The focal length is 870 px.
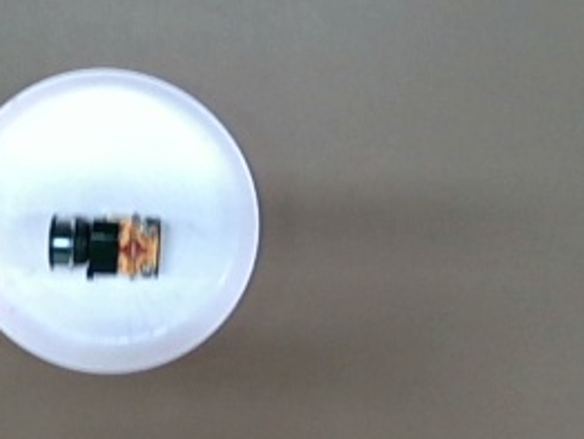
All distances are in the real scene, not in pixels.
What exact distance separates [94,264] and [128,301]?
4.6cm

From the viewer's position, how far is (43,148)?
516mm

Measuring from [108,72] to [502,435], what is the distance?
34.6 cm

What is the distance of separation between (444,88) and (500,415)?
217mm

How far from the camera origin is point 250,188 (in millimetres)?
517

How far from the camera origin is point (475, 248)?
0.559 m

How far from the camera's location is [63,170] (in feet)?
1.708

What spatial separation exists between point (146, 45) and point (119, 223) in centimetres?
10.8

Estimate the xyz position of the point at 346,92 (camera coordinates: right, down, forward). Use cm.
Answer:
(3.1, -7.6, 53.4)

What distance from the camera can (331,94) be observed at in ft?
1.750

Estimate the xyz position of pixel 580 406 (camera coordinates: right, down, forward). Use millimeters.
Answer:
(188, 124, 584)

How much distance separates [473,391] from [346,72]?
0.222m

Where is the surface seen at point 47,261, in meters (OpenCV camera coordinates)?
(-0.153, 0.026, 0.527)

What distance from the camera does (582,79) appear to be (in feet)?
1.797

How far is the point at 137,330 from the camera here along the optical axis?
1.776ft

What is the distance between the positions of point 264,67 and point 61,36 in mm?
123

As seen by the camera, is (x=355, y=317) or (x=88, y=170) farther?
(x=355, y=317)

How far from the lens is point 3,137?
1.671 feet

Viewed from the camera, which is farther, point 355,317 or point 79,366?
point 355,317

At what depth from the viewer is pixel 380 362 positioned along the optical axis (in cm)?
56.5
